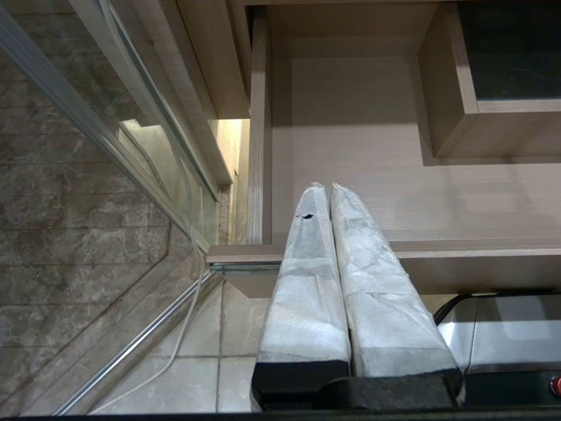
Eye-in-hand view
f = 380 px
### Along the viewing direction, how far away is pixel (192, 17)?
17.6 in

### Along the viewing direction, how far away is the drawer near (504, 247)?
11.4 in

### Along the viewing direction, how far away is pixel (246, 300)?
28.1 in

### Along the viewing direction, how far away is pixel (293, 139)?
22.0 in

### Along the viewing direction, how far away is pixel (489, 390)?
17.4 in

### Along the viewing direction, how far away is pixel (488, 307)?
18.5 in

